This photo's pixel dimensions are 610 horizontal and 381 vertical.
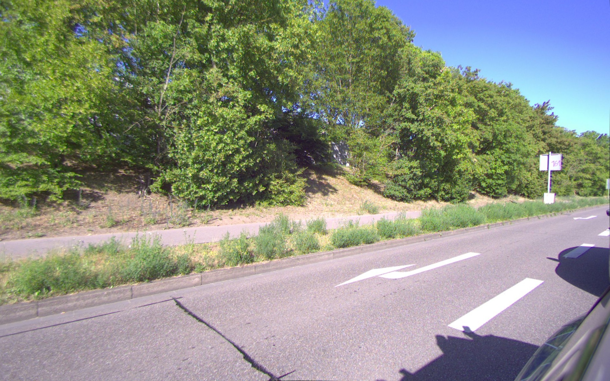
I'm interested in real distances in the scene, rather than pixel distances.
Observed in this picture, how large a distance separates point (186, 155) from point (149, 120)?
1.52 meters

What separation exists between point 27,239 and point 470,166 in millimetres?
22896

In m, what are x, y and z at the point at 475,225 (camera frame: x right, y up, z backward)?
(6.66, -1.43, -12.05)

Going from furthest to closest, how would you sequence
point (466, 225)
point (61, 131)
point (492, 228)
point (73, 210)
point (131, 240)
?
point (492, 228) → point (466, 225) → point (73, 210) → point (61, 131) → point (131, 240)

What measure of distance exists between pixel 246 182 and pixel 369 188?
30.5 feet

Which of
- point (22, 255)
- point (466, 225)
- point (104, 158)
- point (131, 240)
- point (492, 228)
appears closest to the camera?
point (22, 255)

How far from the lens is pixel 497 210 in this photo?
1383 cm

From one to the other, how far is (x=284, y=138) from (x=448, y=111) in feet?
32.4

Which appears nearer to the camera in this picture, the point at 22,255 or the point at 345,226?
the point at 22,255

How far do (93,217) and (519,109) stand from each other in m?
32.2

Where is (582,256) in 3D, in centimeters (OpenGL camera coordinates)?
(641, -153, -719)

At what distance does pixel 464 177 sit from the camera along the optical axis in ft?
69.8

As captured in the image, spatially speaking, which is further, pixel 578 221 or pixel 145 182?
pixel 578 221

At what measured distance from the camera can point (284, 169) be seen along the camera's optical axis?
43.4 feet

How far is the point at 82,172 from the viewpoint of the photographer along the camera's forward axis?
1029cm

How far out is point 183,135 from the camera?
9818 mm

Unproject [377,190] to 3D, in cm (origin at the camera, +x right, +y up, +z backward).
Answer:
(453, -23, -1862)

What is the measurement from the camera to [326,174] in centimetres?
1840

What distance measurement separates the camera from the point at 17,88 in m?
8.91

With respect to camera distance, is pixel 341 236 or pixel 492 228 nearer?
pixel 341 236

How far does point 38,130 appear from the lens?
773 centimetres

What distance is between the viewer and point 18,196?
7.75 metres

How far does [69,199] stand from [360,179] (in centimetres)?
1401
